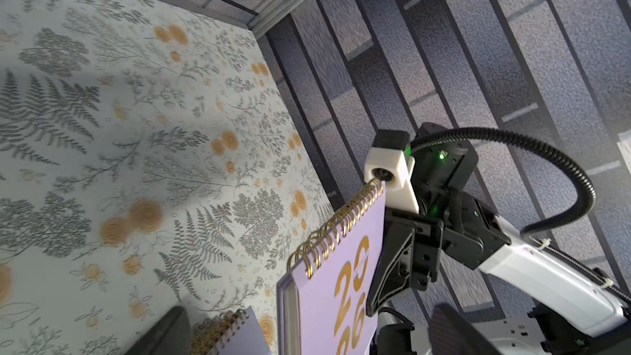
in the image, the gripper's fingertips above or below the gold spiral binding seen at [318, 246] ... below
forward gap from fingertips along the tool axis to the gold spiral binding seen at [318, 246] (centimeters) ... 4.6
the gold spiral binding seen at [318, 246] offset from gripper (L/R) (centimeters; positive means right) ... 0.6
